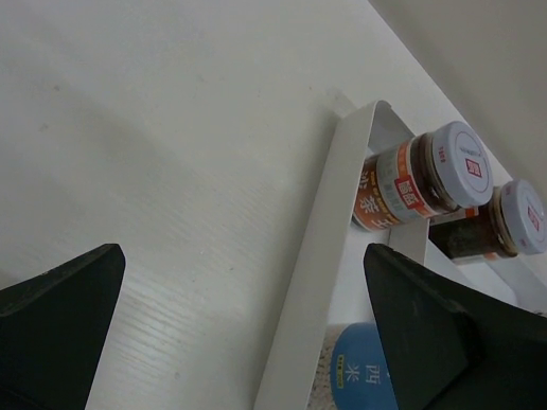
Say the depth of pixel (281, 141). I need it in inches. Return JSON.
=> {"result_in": 12.4}
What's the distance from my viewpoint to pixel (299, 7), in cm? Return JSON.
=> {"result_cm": 37.9}
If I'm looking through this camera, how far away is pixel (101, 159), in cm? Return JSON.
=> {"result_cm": 21.8}
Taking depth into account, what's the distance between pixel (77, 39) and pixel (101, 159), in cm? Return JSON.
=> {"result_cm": 7.2}
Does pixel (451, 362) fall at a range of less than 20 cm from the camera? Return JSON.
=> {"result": true}
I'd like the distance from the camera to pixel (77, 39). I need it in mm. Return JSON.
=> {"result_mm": 227}
